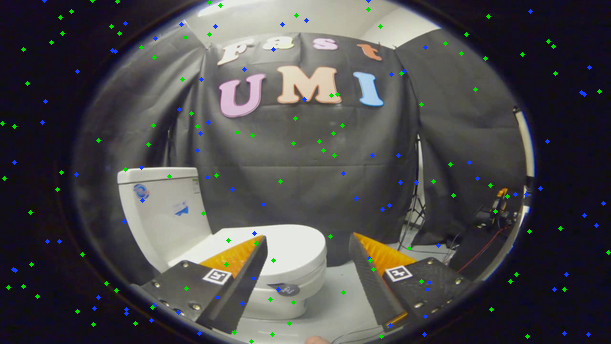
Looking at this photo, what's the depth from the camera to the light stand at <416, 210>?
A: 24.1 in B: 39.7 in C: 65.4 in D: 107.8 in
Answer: B: 39.7 in
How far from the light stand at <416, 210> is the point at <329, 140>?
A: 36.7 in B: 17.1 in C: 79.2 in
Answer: A: 36.7 in
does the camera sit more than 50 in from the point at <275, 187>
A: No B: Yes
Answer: A: No
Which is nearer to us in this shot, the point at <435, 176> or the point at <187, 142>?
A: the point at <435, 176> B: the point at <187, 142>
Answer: B: the point at <187, 142>
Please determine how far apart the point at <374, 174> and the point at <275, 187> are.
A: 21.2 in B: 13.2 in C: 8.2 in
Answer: A: 21.2 in
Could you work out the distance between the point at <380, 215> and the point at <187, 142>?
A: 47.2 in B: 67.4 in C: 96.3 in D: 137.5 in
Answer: A: 47.2 in
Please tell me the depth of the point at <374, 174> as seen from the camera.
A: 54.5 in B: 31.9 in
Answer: B: 31.9 in
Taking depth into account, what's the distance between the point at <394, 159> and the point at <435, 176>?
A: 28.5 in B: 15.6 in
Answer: B: 15.6 in
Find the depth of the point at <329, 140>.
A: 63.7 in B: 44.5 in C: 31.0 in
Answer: C: 31.0 in
